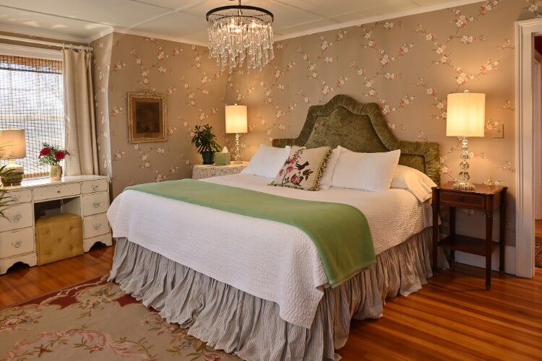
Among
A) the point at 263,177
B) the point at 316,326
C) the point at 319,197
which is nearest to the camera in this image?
the point at 316,326

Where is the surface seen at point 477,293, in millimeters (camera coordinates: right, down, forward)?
(1583, 867, 3146)

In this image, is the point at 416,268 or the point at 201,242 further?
the point at 416,268

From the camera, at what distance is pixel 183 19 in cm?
402

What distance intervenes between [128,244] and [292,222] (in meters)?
1.76

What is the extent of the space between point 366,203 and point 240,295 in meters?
1.10

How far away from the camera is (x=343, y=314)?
8.09ft

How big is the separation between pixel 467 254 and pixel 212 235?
2.48 metres

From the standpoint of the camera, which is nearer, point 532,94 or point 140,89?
point 532,94

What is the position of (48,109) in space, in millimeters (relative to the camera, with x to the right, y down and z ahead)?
(-2444, -783, 4512)

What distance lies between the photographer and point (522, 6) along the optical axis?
3277 mm

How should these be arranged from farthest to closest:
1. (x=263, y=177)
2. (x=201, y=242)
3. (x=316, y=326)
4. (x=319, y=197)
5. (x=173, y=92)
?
(x=173, y=92), (x=263, y=177), (x=319, y=197), (x=201, y=242), (x=316, y=326)

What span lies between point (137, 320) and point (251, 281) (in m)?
0.99

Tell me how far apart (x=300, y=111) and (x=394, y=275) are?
94.8 inches

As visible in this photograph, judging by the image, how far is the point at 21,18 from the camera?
12.6 ft

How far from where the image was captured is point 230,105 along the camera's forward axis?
5348 mm

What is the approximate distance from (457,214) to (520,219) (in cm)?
50

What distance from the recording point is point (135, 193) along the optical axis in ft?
11.0

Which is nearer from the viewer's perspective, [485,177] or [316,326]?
[316,326]

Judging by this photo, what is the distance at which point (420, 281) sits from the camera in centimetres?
334

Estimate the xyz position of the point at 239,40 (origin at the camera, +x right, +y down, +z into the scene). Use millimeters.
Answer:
(-236, -1052, 3086)

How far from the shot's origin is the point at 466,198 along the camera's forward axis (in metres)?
3.29

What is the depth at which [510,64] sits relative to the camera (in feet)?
11.0
